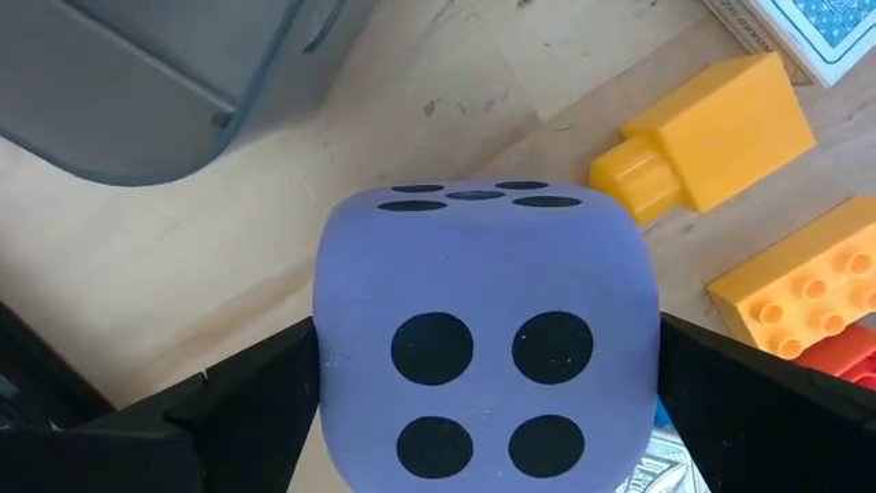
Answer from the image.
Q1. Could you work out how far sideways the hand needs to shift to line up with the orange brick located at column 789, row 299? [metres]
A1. right by 0.108

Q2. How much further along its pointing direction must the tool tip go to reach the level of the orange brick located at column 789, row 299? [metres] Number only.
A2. 0.039

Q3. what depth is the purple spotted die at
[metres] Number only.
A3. 0.087

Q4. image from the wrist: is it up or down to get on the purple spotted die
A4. up

